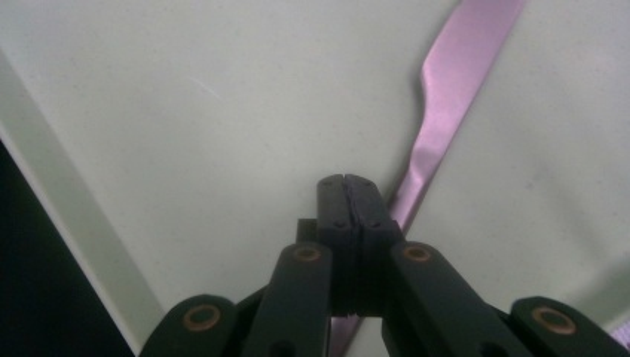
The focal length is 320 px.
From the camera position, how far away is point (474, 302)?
56 millimetres

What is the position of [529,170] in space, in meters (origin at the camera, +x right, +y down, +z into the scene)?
(0.076, -0.003, 0.113)

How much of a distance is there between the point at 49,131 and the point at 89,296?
0.06 m

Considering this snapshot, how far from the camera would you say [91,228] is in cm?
11.2

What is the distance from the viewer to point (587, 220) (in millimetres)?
111

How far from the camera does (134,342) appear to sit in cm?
10.8

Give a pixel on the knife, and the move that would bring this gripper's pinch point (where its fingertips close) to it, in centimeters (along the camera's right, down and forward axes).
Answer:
[446,112], offset (3.8, -3.0, 0.2)

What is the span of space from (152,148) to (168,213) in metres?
0.03

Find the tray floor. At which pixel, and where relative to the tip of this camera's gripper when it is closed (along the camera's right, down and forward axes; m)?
[186,112], offset (-0.055, -0.031, 0.005)

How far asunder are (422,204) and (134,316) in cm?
10.6

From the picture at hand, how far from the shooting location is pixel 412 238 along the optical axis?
0.371 ft

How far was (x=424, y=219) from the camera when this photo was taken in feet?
0.37

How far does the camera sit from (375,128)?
0.377 ft

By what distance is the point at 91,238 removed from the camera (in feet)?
0.36

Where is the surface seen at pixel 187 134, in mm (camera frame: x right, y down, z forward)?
(-46, -16, 117)

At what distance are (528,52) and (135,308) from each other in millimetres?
164
